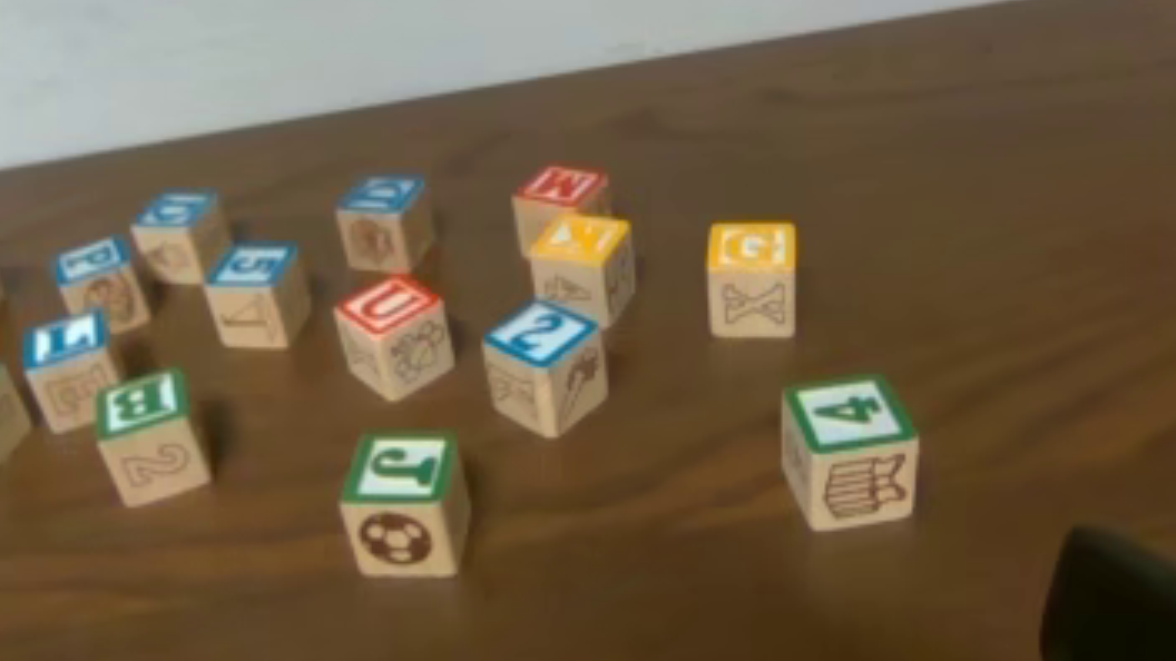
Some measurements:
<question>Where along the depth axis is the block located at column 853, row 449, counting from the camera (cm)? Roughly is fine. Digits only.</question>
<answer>30</answer>
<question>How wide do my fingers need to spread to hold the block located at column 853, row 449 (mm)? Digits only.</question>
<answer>38</answer>
